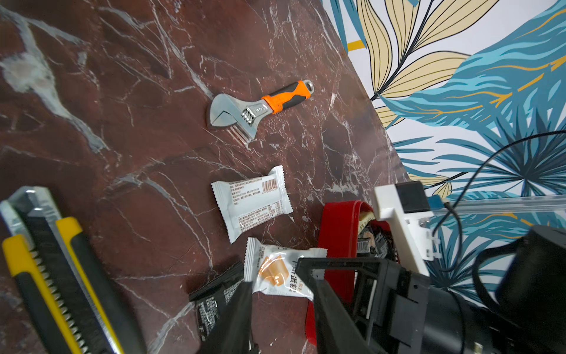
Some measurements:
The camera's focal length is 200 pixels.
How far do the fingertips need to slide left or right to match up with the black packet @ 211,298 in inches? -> 2.4 inches left
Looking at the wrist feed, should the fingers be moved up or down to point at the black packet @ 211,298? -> down
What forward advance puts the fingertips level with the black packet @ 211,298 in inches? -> 1.7 inches
